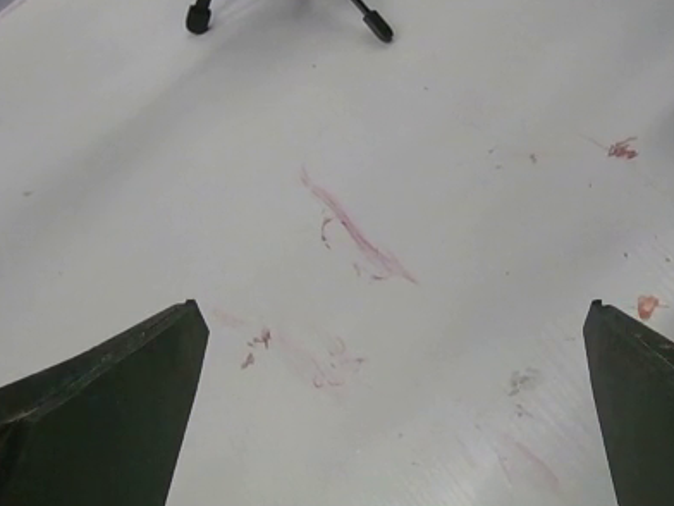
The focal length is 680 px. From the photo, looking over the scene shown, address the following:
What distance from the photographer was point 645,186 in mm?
346

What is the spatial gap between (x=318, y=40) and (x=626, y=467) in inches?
16.13

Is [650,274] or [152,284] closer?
[650,274]

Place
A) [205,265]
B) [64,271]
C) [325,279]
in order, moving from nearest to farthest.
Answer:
[325,279], [205,265], [64,271]

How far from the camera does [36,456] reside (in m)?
0.09

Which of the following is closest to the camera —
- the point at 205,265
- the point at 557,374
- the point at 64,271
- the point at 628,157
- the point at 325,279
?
the point at 557,374

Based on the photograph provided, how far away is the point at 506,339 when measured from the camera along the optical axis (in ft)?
1.12

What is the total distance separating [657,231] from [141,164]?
1.122ft

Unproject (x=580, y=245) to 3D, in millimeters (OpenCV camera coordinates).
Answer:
(130, -4, 347)

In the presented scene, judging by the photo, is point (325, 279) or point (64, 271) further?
point (64, 271)

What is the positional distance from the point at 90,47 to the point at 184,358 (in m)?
0.48

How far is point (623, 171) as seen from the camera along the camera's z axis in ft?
1.16

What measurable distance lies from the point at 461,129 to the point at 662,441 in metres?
0.32

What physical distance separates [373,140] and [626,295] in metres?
0.18

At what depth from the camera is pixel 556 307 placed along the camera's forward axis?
33.9cm

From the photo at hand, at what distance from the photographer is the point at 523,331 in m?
0.34

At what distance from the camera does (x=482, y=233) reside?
0.37m

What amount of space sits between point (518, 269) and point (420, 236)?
61 millimetres

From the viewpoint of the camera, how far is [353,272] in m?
0.39

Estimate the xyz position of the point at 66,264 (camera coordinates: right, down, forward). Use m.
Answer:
(-0.179, 0.007, 0.474)

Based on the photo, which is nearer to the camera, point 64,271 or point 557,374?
point 557,374

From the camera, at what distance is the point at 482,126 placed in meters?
0.40

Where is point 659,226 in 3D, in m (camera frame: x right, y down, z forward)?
(0.169, -0.014, 0.335)
